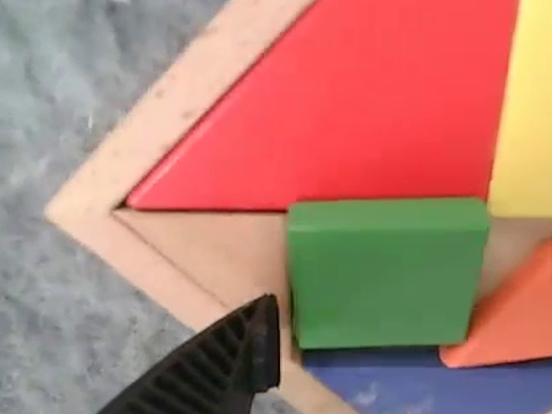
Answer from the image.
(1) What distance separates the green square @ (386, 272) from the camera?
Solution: Around 11.9 cm.
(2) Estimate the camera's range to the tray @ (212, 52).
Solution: Around 11.1 cm.
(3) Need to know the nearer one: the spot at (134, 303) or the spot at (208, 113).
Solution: The spot at (208, 113).
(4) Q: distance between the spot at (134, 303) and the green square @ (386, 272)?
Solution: Around 5.9 cm.
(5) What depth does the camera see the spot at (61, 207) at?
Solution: Around 12.6 cm.
